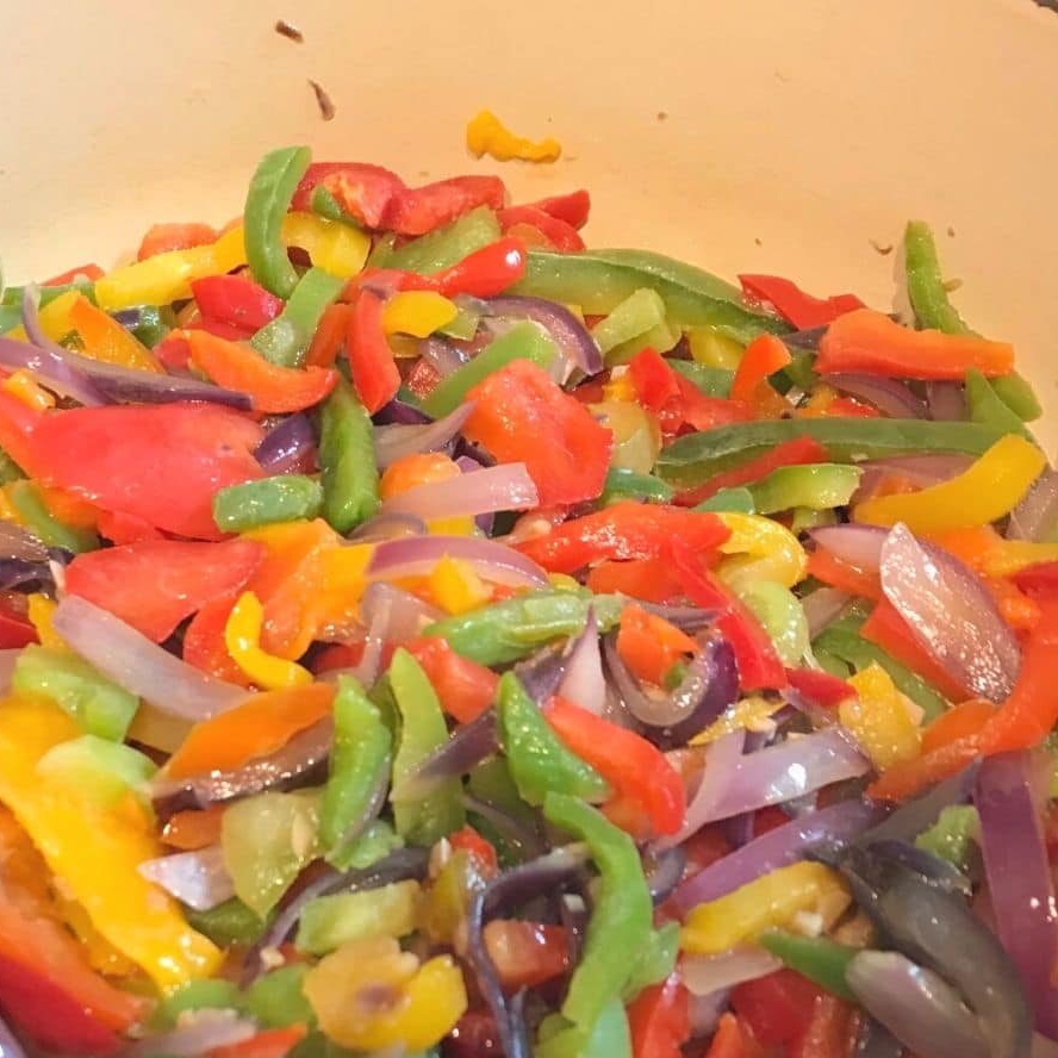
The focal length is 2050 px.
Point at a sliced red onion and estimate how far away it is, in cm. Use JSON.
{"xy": [947, 952], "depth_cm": 35.0}
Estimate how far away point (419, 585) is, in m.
0.399
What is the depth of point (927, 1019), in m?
0.345
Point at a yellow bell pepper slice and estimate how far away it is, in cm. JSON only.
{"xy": [78, 835], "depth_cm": 36.0}
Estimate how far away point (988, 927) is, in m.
0.352
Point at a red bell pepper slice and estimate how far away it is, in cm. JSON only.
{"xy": [29, 935], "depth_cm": 35.2}
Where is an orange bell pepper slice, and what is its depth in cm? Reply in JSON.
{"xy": [907, 349], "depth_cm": 45.6}
